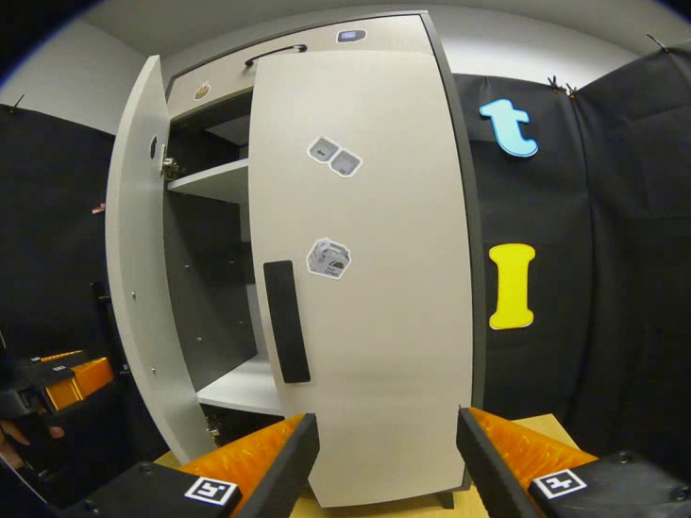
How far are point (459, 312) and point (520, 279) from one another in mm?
707

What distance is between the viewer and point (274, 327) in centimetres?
33.6

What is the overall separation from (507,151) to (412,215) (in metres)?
0.79

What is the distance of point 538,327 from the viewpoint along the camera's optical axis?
87.3 centimetres

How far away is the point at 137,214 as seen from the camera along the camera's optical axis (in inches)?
15.46

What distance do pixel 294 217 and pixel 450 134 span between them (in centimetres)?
23.0

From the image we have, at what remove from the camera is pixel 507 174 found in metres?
0.88

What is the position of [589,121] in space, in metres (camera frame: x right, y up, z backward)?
(0.875, 0.619, -0.732)

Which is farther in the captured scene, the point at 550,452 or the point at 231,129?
the point at 231,129

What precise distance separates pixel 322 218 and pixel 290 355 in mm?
187

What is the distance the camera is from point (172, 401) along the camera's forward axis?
39.8 centimetres

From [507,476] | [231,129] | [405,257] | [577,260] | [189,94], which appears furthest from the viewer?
[577,260]

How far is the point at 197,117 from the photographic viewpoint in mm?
483

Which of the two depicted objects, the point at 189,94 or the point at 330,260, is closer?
the point at 330,260

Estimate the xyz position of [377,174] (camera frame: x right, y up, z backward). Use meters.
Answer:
(0.036, 0.117, -0.350)

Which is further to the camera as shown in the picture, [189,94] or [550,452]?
[189,94]

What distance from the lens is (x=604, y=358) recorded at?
723 millimetres

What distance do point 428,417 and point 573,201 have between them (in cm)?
97.5

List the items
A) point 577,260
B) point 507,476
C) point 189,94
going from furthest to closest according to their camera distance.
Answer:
point 577,260 → point 189,94 → point 507,476

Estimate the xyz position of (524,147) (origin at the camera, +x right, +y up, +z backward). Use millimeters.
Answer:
(608, 461, -855)

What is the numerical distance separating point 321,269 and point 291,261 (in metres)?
0.04

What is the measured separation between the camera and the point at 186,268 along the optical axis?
0.52 metres

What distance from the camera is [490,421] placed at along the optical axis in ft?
0.35
